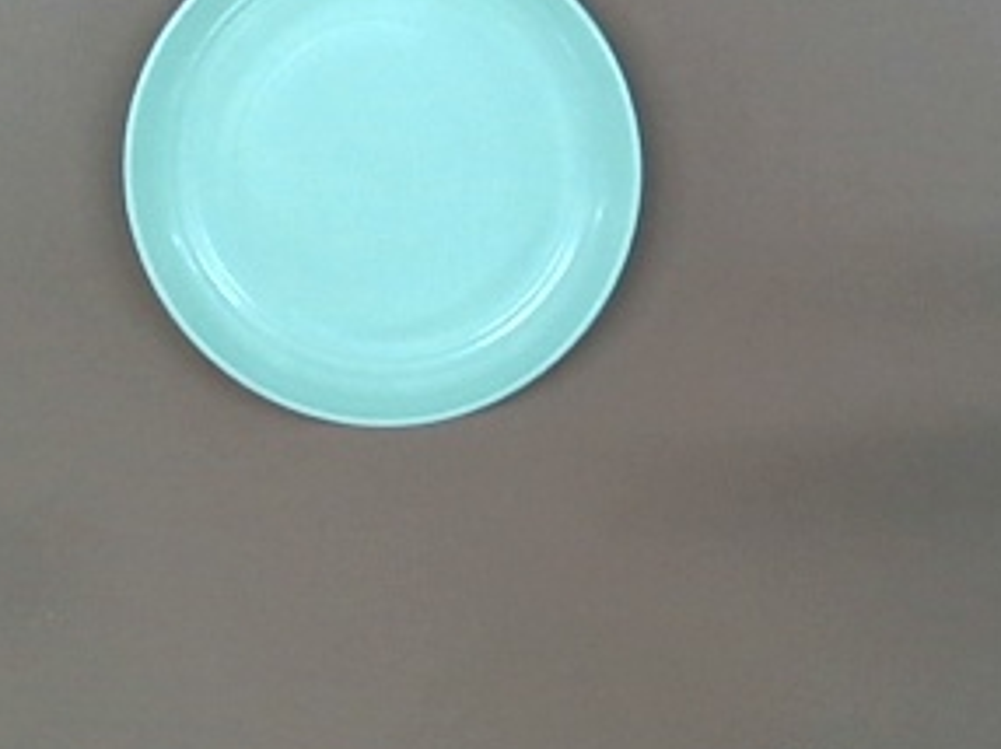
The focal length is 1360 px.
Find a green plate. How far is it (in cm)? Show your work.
Pixel: (383, 169)
Edges: (124, 169), (642, 169)
Apparent size = 642 − 124 = 518 px
True size ≈ 19.9 cm
Distance = focal length × true size ÷ apparent size = 1360 × 19.9 ÷ 518 = 52.2 cm
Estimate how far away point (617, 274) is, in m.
0.555
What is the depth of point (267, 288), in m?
0.550
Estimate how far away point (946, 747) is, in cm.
60.1
